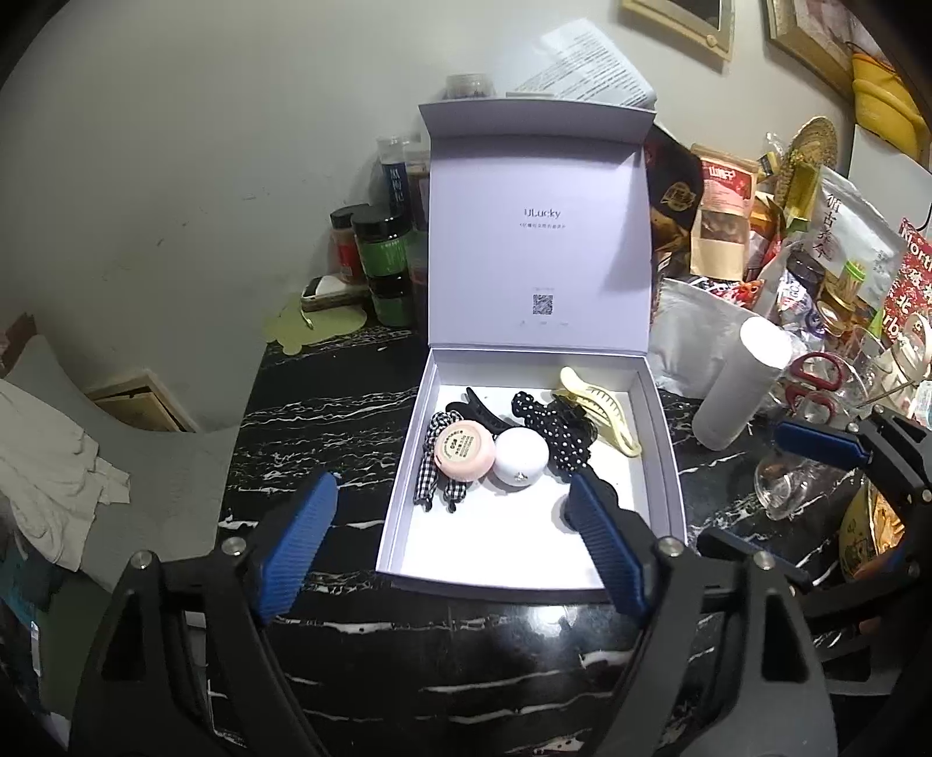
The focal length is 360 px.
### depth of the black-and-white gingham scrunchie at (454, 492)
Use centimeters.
29.0 centimeters

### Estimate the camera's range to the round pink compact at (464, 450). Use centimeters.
28.4 centimeters

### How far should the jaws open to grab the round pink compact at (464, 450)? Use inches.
2.0 inches

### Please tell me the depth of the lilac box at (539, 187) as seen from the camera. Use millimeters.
310 millimeters

